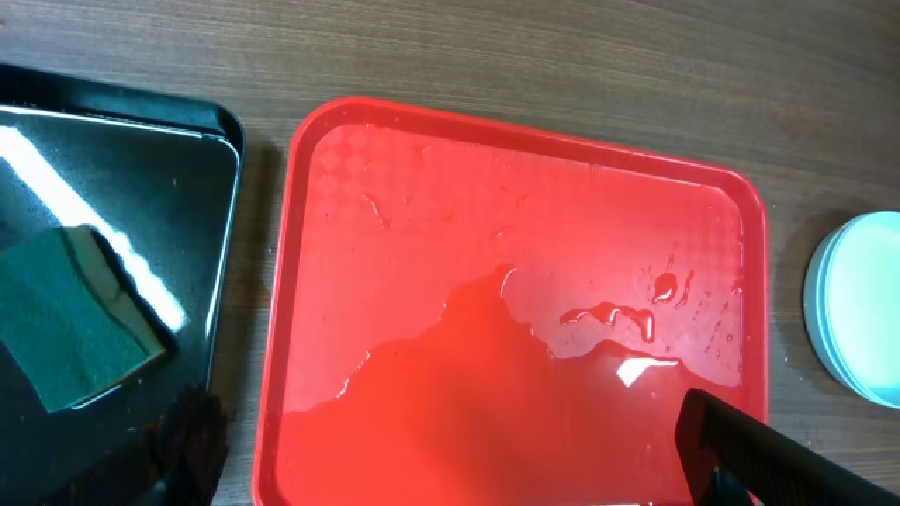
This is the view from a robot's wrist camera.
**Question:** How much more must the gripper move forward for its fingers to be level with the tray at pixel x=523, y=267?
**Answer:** approx. 23.9 cm

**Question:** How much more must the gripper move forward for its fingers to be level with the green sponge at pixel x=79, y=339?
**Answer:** approx. 13.0 cm

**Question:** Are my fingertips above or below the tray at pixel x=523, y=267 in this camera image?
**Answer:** below

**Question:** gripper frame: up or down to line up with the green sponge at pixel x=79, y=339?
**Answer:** down

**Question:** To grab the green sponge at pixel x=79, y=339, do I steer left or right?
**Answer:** left

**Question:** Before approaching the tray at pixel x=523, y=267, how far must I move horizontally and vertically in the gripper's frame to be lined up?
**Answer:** right: 5.5 cm, then down: 9.1 cm

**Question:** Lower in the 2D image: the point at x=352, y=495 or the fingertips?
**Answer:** the point at x=352, y=495

